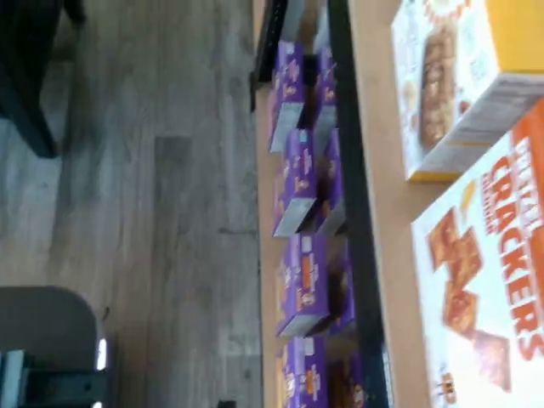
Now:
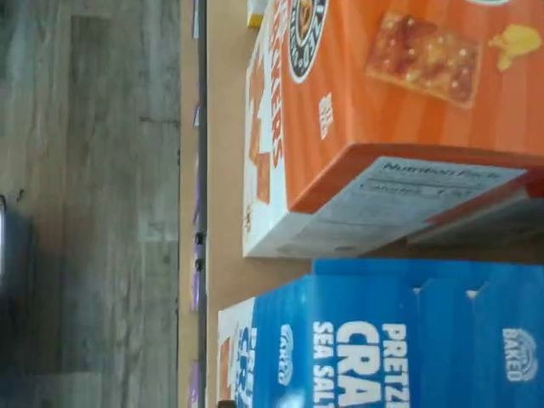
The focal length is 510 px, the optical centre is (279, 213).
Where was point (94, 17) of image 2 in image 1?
[176, 138]
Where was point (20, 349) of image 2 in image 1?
out of view
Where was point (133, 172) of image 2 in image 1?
[213, 285]
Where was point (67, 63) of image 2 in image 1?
[151, 181]
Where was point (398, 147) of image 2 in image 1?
out of view
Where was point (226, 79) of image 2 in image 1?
[392, 233]
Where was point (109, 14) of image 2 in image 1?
[189, 134]
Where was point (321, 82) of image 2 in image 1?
out of view
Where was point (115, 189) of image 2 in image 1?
[196, 303]
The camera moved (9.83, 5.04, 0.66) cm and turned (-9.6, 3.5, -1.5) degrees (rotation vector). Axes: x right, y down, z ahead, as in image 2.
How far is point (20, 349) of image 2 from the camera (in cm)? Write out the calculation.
In image 1: out of view, so can't triangulate
Depth ≈ 94.5 cm
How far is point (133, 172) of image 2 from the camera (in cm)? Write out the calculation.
In image 1: (213, 285)
Lens distortion: small
With the camera's turn undone = (213, 285) rotated by (9.6, -3.5, 1.5) degrees = (181, 197)
Shift in x = 181 − 133 = 48 px
Pixels from centre = 181 − 279 = -98 px
Depth = (focal length × move right − pixels from centre × move ahead) ÷ shift = (510 × 9.83 − (-98) × 0.66) ÷ 48 = (5013.3 − (-64.68)) ÷ 48 = 5077.98 ÷ 48 = 105.8 cm
